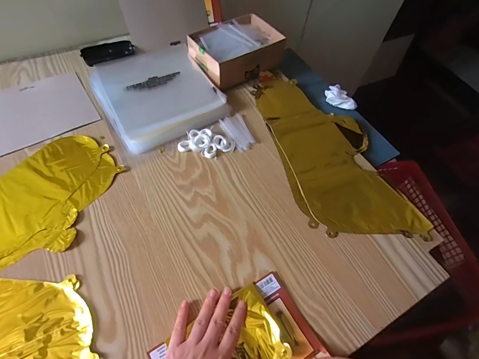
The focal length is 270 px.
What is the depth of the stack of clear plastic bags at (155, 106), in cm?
55.7
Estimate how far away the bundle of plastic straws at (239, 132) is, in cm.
53.0
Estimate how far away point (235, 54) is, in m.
0.57
